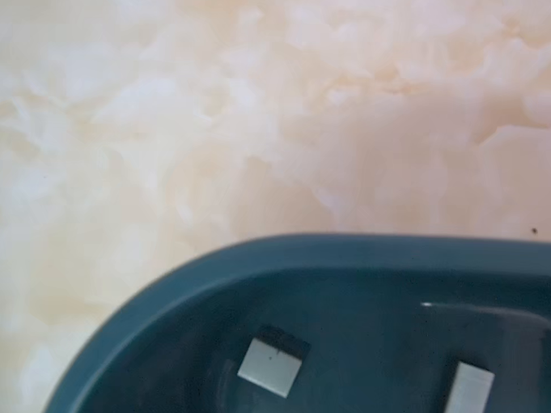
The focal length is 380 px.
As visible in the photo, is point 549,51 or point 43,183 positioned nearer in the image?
point 549,51

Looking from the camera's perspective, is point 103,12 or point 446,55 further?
point 103,12

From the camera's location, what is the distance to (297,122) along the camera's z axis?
5.31 inches

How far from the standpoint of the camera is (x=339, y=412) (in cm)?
11.9

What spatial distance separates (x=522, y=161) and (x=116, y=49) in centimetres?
14.2

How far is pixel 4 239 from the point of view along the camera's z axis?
5.79 inches

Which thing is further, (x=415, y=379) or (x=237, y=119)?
(x=237, y=119)

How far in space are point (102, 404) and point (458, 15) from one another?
0.14m

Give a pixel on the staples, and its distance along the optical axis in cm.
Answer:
(270,366), 12.3 cm

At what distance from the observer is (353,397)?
0.12 meters

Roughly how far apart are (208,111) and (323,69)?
4.1 cm

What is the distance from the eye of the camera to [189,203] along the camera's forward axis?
0.455 ft

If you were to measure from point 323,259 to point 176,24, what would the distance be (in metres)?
0.11

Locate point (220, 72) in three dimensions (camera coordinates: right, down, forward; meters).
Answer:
(-0.017, -0.041, 0.141)

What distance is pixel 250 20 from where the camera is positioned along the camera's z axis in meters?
0.14

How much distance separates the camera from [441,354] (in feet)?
0.37

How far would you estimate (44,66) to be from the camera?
0.494 feet

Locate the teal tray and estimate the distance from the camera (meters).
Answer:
(401, 254), 0.062 meters

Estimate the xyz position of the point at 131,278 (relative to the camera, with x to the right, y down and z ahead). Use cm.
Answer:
(-4.7, 2.4, 13.9)
